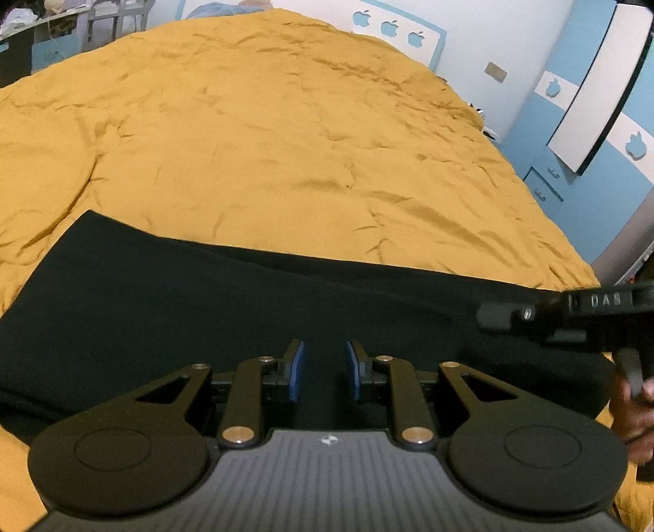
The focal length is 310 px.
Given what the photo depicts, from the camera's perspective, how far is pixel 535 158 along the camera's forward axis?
1559 millimetres

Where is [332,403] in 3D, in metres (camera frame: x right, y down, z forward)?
(0.002, 0.074, 0.164)

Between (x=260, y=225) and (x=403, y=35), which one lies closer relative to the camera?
(x=260, y=225)

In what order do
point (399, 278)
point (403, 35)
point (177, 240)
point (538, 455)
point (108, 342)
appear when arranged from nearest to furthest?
1. point (538, 455)
2. point (108, 342)
3. point (177, 240)
4. point (399, 278)
5. point (403, 35)

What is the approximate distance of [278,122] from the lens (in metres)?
0.459

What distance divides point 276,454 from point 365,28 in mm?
1867

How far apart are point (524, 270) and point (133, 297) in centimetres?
46.9

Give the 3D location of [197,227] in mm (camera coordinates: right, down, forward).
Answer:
(-118, -41, 253)

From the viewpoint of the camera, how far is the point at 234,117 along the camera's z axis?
17.06 inches

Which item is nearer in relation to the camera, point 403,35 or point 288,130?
point 288,130

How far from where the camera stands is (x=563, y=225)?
135.2cm

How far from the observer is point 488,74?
58.96 inches

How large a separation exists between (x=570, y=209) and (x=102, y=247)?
1934mm

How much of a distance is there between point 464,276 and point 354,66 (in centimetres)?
101.2

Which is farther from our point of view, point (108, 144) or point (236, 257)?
point (108, 144)

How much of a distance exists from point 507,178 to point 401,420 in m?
0.892

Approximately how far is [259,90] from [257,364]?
2.153 ft

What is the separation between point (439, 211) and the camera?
398 mm

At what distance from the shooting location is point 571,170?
50.09 inches

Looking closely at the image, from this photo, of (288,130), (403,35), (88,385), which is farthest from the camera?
(403,35)

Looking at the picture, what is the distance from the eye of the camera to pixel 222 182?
0.307 m

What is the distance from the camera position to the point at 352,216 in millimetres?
336

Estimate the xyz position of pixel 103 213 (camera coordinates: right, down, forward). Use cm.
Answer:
(-21.5, -5.8, 22.8)
